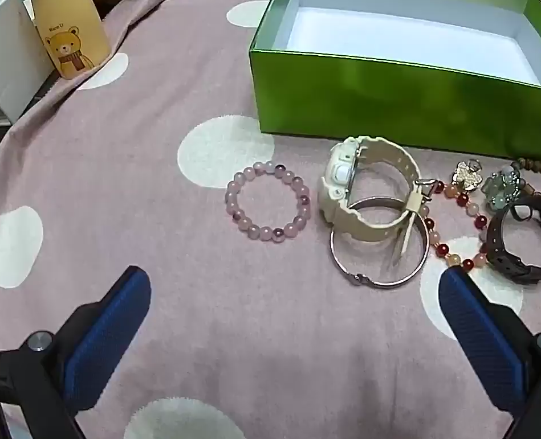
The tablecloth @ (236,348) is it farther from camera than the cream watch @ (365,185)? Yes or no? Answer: no
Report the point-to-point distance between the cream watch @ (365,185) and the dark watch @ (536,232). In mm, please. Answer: about 131 mm
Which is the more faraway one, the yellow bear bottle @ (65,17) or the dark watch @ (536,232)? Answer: the yellow bear bottle
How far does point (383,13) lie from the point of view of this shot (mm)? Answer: about 326 mm
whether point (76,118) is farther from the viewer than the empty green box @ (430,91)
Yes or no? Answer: yes
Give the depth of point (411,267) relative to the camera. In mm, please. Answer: about 195 mm
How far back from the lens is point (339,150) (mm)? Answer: about 192 mm
